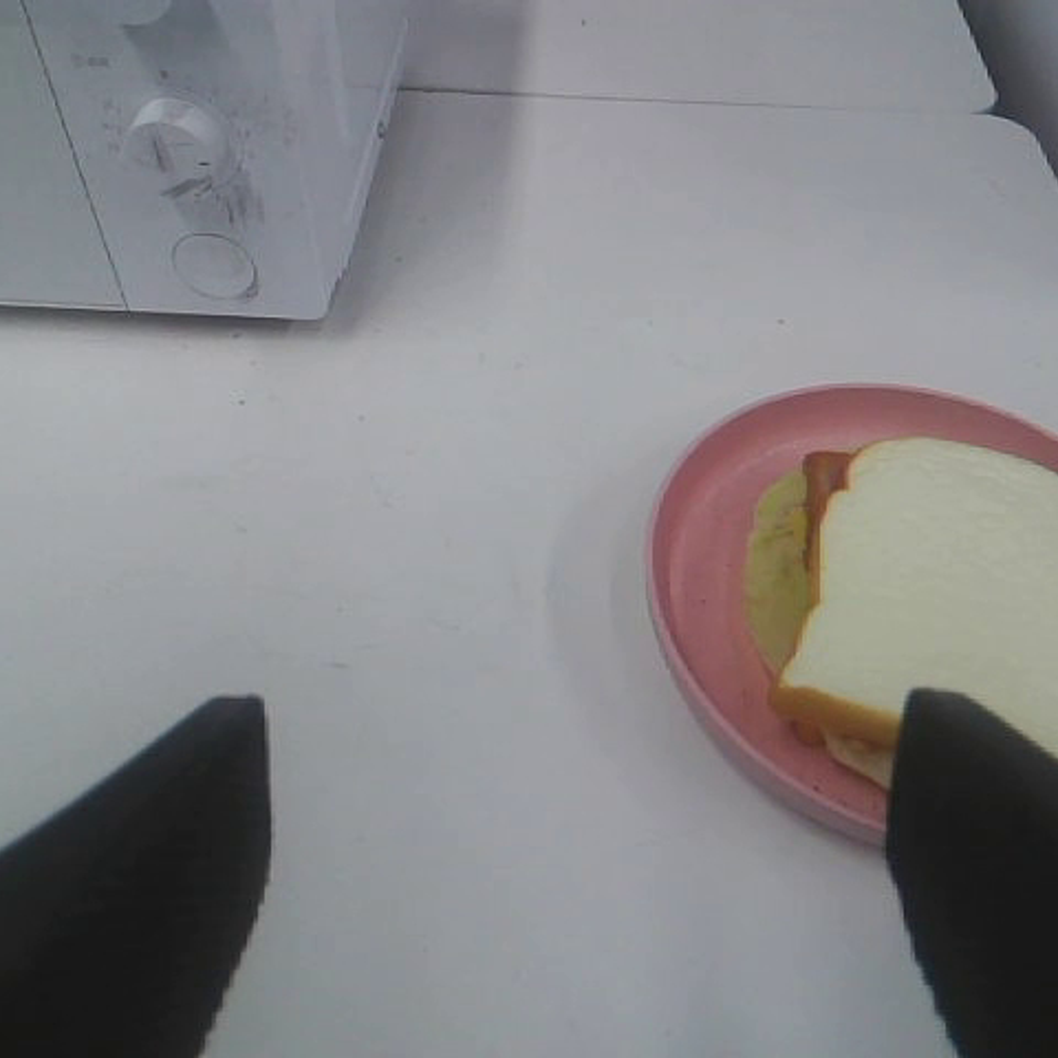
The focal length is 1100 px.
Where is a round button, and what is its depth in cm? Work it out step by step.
Position in the image: (212, 263)
Endpoints: (175, 266), (254, 266)
Size in the image = 254 - 175 = 79 px
Real size: about 3.6 cm
Distance from the camera = focal length * real size / size in the image = 1100 * 3.6 / 79 = 50.1 cm
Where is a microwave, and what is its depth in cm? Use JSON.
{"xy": [128, 155], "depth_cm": 43.9}
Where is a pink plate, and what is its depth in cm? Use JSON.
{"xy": [710, 490], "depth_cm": 45.7}
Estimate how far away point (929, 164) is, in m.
0.661
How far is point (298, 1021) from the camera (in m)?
0.332
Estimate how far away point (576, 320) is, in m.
0.553
